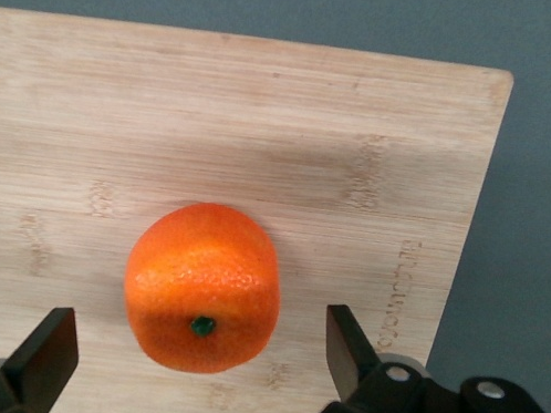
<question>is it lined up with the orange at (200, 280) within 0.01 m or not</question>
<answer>No</answer>
